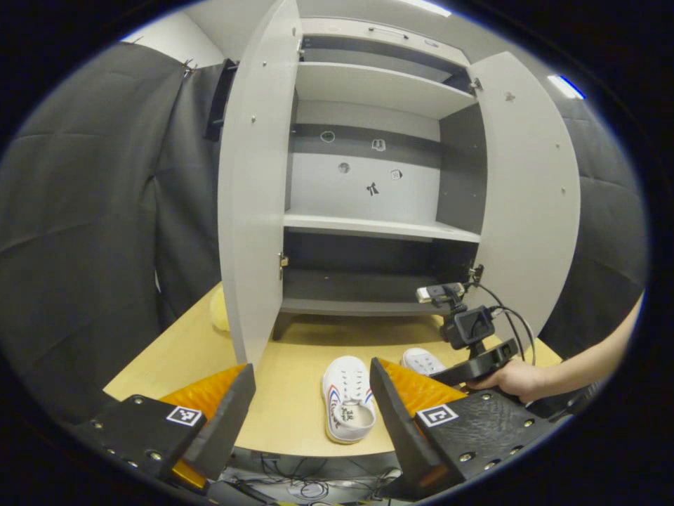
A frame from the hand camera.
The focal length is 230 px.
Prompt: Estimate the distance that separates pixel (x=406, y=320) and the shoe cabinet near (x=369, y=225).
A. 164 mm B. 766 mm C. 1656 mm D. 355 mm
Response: D

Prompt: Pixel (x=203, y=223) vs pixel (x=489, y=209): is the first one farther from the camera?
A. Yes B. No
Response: A

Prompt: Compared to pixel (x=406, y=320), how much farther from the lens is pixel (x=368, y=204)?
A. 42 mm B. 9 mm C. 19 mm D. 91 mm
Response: D

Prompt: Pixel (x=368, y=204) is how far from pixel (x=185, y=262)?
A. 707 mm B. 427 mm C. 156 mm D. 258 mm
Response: A

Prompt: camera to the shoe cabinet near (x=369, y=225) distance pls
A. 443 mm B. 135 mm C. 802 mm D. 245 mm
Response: A

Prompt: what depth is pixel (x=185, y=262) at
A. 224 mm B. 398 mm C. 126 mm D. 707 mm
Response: D

